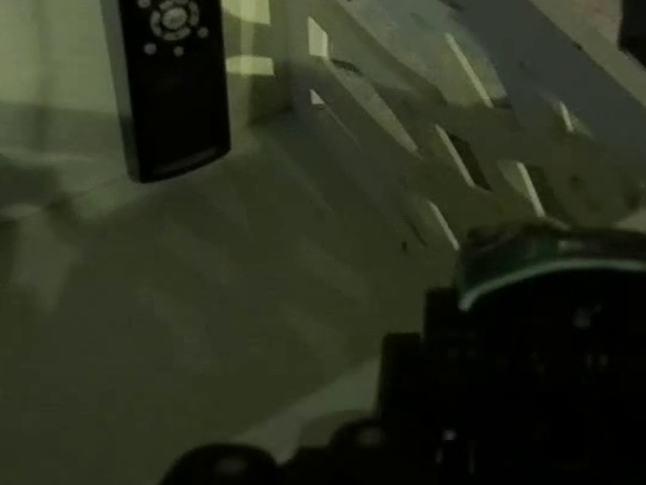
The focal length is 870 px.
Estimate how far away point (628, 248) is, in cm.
16.1
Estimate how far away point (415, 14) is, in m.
0.413
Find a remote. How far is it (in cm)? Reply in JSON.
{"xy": [170, 20], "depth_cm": 47.7}
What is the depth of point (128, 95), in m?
0.500
